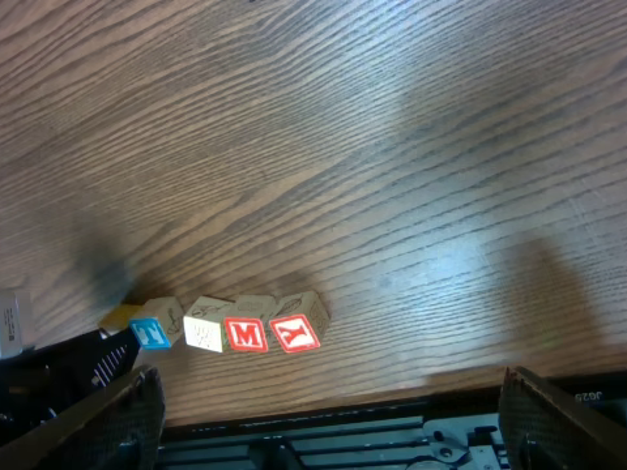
### What's the horizontal offset of the blue-print block at (x=145, y=327) from the tool tip in this view?
14.9 cm to the left

### Tell me whether the jaws would still fall short of the blue-print block at (x=145, y=327) once pushed 40 cm along their axis.
No

